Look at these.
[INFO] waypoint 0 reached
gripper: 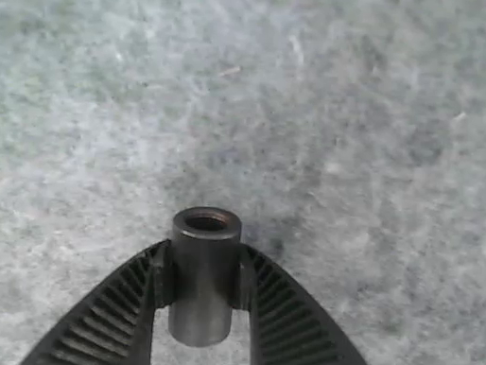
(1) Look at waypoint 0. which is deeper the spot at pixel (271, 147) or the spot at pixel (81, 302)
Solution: spot at pixel (271, 147)
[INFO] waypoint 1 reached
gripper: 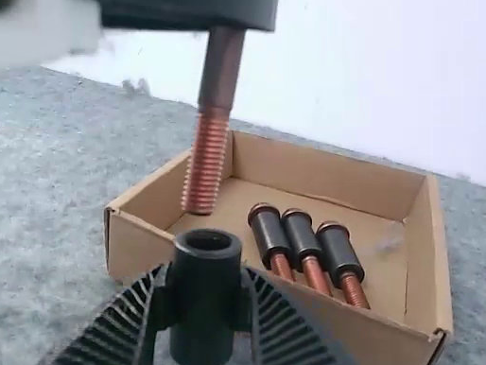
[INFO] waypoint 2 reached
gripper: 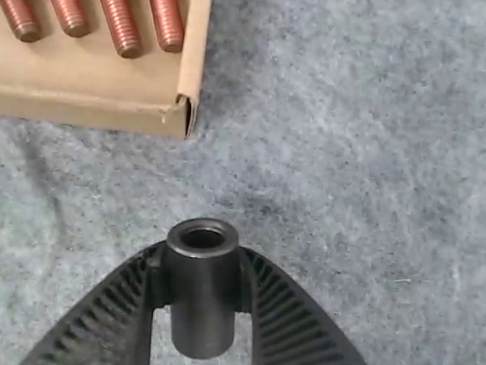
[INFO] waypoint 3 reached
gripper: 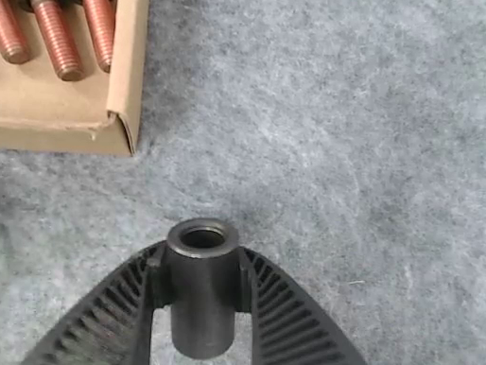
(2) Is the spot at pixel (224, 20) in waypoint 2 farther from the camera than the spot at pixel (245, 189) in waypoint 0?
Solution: Yep.
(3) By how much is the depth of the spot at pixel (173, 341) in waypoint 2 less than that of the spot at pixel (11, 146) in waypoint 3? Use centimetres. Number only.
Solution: 2.1
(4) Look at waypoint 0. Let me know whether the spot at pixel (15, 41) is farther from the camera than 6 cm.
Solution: Yep.
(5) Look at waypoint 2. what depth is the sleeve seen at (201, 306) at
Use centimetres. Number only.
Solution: 11.6
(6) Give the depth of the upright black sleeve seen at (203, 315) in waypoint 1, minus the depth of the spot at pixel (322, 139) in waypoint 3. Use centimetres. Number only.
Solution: -5.9
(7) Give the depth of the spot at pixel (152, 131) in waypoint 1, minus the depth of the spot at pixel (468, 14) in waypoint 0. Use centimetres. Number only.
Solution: 31.1
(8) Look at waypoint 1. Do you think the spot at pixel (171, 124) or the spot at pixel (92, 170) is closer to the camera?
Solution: spot at pixel (92, 170)
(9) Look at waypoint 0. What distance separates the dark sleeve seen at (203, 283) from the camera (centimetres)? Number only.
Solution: 11.0
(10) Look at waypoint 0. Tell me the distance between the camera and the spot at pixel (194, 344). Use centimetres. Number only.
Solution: 11.7
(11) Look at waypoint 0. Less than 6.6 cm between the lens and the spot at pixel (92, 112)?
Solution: Nope.
